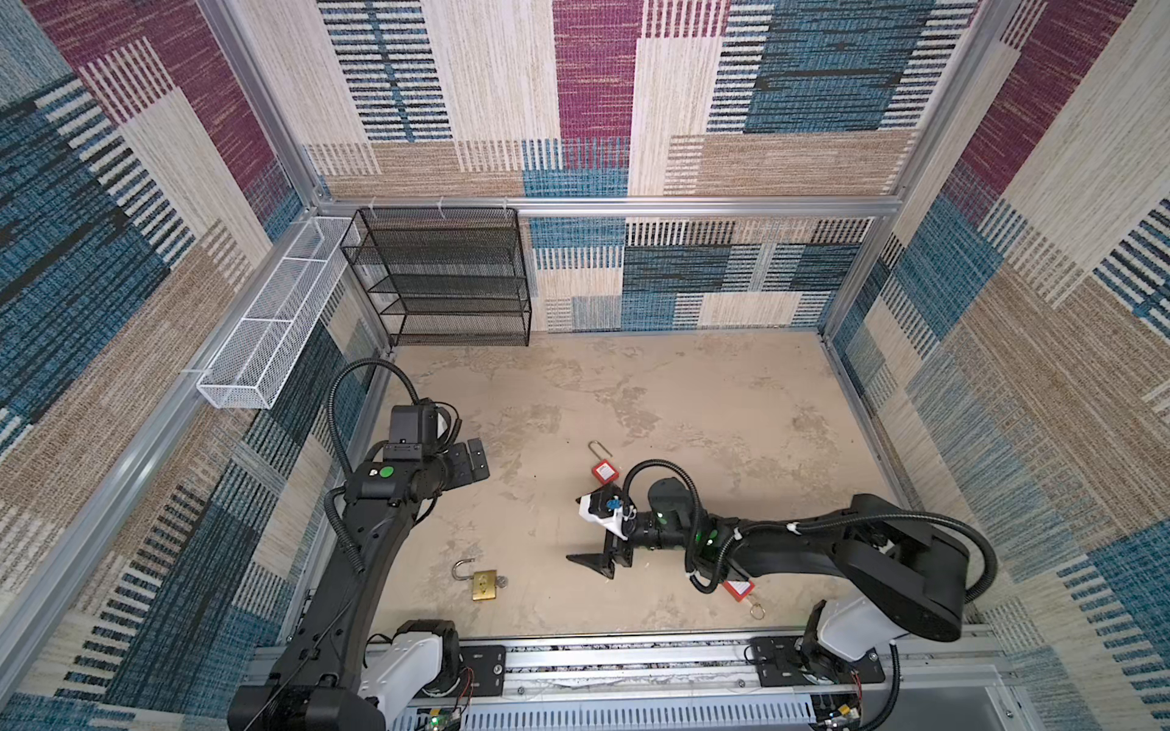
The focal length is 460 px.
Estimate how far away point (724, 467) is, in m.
0.989
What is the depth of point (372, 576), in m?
0.462
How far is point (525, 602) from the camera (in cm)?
81.3
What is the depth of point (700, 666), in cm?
76.1
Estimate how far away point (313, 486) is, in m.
0.929
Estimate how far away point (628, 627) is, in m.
0.783
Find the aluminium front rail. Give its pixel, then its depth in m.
(559, 678), 0.735 m
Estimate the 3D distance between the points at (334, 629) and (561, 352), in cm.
85.7
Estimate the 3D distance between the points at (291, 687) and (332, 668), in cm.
3.0
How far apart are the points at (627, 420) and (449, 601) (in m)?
0.511
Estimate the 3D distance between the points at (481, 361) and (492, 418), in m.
0.182
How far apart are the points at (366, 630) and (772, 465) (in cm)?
81.7
